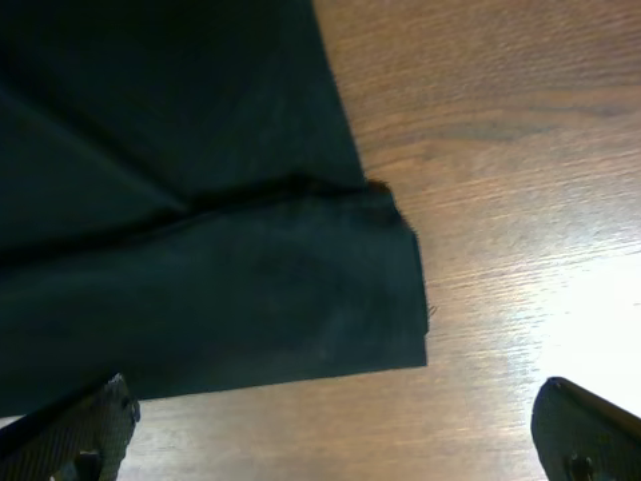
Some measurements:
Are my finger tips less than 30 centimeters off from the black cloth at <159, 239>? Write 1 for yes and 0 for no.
1
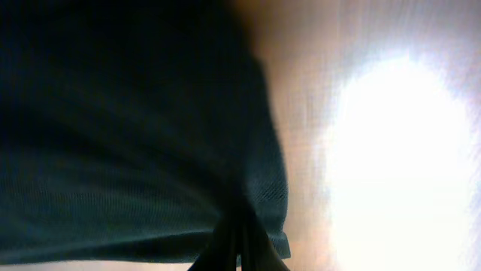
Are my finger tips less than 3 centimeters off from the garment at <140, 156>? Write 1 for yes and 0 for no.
0
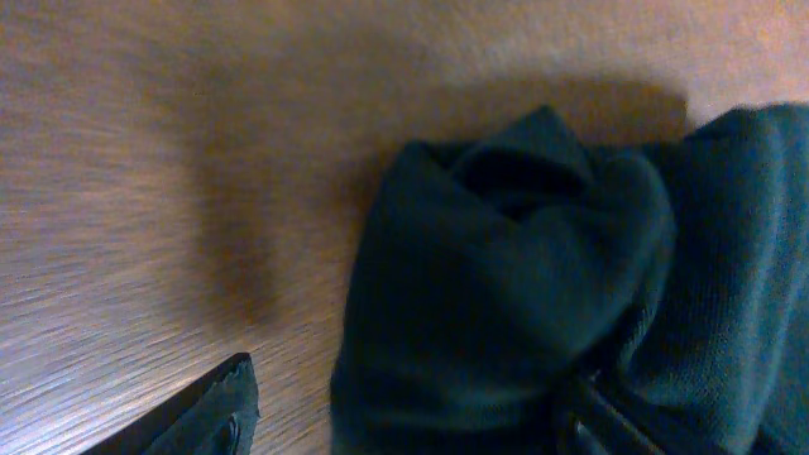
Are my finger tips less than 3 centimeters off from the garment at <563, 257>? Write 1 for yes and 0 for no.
0
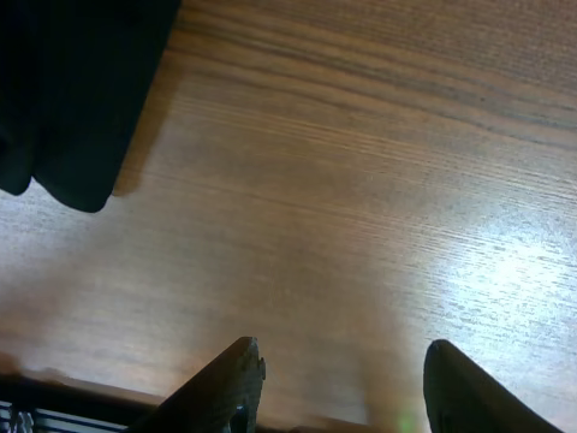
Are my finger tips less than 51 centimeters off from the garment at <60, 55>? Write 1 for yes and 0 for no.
1
